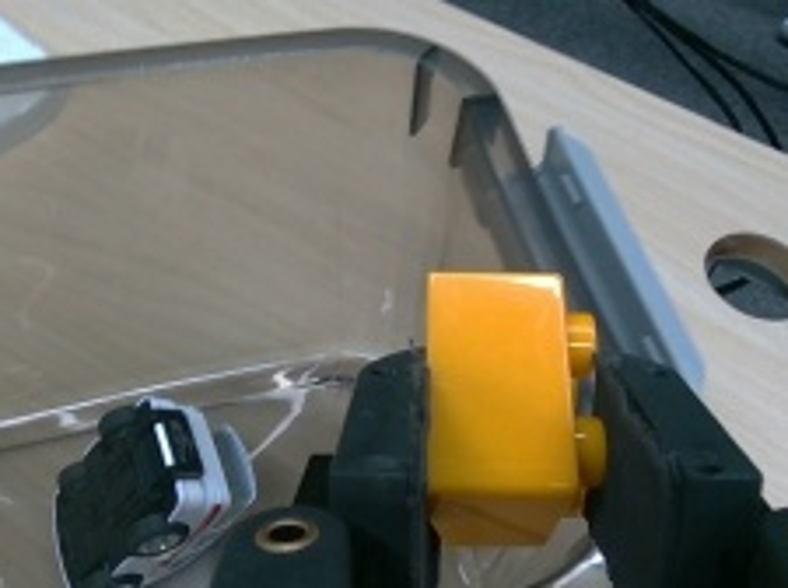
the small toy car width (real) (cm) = 4.5
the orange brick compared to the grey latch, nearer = orange brick
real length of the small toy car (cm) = 6.4
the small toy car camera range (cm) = 21.1
